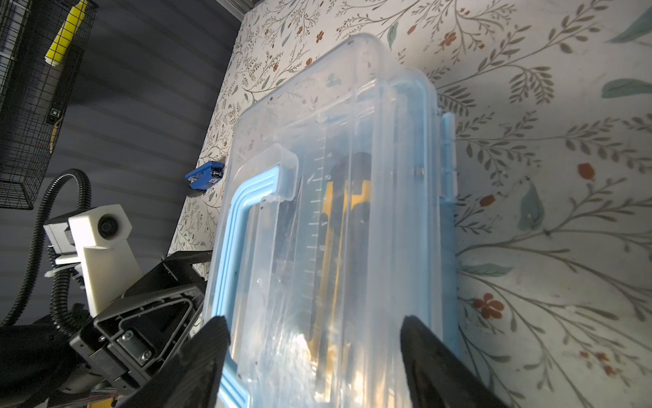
<question>Figure out whether the spot at pixel x=480, y=254 or the spot at pixel x=118, y=46 is nearer the camera.</question>
<answer>The spot at pixel x=480, y=254.</answer>
<question>At what distance from the camera does the spot at pixel x=226, y=77 appear?</question>
<answer>0.63 metres.</answer>
<question>Looking at this photo, is the spot at pixel x=562, y=172 or the spot at pixel x=131, y=200 farther from where the picture was taken?</question>
<answer>The spot at pixel x=131, y=200.</answer>
<question>Range to the spot at pixel x=499, y=279?</question>
<answer>0.15 metres.</answer>
<question>Depth reading at the spot at pixel x=78, y=370?</question>
<answer>0.21 metres.</answer>
